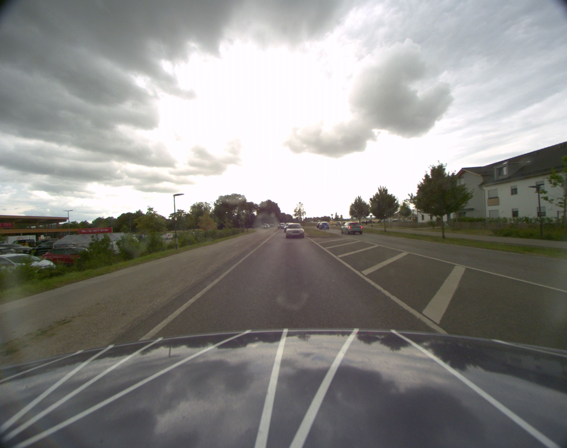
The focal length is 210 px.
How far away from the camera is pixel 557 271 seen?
611 centimetres

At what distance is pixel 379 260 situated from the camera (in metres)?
8.51

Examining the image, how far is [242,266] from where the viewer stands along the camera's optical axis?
8104 millimetres

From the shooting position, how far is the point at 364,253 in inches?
416

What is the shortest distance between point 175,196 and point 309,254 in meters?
10.5

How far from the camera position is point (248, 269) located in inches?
294

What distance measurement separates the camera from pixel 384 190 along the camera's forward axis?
31541 mm

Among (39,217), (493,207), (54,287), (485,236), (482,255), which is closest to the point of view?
(54,287)

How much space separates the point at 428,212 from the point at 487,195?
63.9ft

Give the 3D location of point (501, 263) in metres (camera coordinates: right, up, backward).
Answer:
(7.87, -1.42, -7.42)

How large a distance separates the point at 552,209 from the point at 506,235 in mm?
10233

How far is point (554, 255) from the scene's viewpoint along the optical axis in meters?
10.3

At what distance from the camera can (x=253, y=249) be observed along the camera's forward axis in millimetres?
12923

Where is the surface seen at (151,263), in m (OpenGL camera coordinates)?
(-6.87, -2.05, -10.96)

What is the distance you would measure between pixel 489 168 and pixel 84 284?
47.0m

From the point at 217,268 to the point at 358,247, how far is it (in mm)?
8657

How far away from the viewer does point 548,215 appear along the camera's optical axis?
22.5m

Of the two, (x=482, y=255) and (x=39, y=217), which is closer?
(x=482, y=255)

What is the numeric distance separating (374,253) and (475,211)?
33.0 m

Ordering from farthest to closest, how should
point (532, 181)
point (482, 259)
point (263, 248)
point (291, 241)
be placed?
point (532, 181), point (291, 241), point (263, 248), point (482, 259)

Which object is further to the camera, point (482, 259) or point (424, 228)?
point (424, 228)

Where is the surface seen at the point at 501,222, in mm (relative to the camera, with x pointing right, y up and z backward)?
(25424, 119, -23947)

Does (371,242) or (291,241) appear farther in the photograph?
(291,241)
